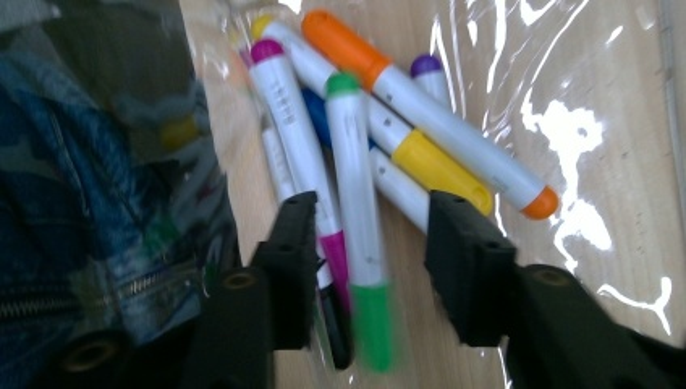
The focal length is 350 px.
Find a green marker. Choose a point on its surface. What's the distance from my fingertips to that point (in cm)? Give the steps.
Where the fingertips would meet: at (370, 215), depth ≈ 11.2 cm
Green marker: at (347, 101), depth ≈ 14.4 cm
Forward = object depth - fingertip depth = 14.4 - 11.2 = 3.2 cm
Right of the fingertips ≈ -0.7 cm
Down from the fingertips ≈ -4.5 cm
Total distance = √(forward² + right² + down²) = √(3.2² + (-0.7)² + (-4.5)²) = 5.6 cm
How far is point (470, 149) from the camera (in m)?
0.14
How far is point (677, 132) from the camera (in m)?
0.16
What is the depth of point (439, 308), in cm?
18.4
